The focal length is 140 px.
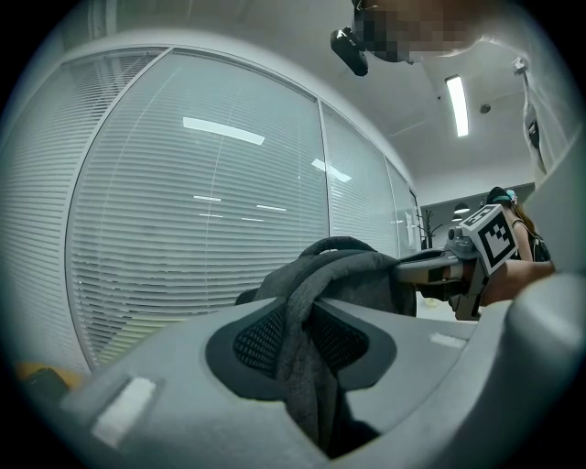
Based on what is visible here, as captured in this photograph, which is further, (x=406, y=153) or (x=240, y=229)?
(x=406, y=153)

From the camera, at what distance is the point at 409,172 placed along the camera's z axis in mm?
2318

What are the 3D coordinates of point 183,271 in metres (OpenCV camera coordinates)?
(-0.343, 0.121, 0.354)

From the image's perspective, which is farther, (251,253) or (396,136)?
(396,136)

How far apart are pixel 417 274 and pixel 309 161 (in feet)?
2.305

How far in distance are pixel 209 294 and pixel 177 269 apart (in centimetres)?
12.9

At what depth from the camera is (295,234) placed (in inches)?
23.46

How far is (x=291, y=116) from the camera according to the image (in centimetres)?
66.3

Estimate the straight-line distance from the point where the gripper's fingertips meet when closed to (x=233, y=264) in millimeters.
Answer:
402

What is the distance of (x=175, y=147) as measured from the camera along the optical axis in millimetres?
353

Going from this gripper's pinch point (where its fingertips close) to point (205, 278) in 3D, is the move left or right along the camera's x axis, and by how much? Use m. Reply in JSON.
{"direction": "left", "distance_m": 0.293}

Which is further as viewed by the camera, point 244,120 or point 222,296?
point 244,120

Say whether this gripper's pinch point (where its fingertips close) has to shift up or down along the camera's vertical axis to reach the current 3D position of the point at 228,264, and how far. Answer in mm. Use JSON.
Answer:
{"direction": "down", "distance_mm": 54}

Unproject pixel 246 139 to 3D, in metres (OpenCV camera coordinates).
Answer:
(-0.202, -0.398, 0.508)

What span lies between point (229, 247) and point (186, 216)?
0.574 ft

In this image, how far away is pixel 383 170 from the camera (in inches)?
50.57

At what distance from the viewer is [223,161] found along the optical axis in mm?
453

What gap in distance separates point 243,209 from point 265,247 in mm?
165

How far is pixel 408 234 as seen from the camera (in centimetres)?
157.9

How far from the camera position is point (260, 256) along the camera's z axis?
502mm

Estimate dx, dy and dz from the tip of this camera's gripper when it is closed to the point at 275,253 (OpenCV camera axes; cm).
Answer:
(-8.2, 2.7, 42.6)

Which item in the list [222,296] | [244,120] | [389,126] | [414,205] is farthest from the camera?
[414,205]

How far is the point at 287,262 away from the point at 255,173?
1.268ft

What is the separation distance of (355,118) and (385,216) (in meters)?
1.086

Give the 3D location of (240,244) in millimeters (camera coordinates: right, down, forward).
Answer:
(-188, 40, 466)

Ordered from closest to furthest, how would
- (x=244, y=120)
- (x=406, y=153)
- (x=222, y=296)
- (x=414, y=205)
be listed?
(x=222, y=296), (x=244, y=120), (x=406, y=153), (x=414, y=205)

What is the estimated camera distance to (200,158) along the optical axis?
1.327 ft
